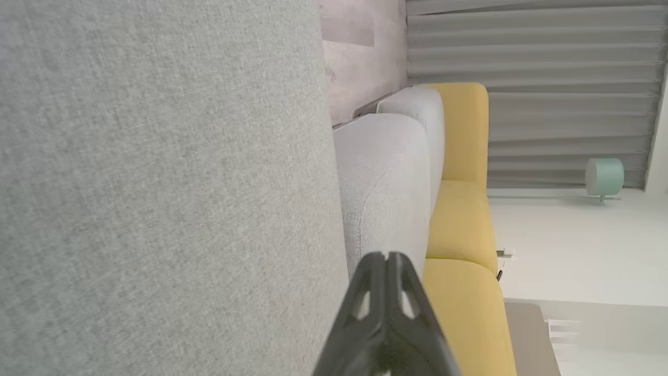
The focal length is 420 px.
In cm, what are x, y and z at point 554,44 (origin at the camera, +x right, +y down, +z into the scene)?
(177.2, -116.1, 324.9)

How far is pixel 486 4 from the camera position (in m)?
3.31

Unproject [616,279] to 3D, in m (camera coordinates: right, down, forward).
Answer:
(1.495, 0.477, 1.984)

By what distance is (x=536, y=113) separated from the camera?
3429 millimetres

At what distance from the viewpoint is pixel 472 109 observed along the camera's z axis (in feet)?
9.47

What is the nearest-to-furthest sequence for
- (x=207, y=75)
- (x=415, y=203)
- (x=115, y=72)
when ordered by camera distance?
1. (x=115, y=72)
2. (x=207, y=75)
3. (x=415, y=203)

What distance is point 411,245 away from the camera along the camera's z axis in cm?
100.9

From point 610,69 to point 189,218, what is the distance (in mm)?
3907

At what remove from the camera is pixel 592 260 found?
220.8 cm

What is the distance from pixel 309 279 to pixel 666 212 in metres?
3.60

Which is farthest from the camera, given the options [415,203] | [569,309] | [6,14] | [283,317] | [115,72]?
[569,309]

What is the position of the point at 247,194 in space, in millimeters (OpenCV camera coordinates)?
(-45, 4, 224)

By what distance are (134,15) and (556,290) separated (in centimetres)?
221.8

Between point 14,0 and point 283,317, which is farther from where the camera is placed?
point 283,317

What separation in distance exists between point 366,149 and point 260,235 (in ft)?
2.36

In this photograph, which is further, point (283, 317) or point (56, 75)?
point (283, 317)

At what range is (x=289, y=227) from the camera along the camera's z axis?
273 mm

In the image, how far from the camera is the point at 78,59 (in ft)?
0.45

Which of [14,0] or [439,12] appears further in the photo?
[439,12]

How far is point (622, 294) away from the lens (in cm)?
184.0

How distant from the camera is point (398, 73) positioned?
3.10m

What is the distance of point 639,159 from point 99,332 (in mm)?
4184
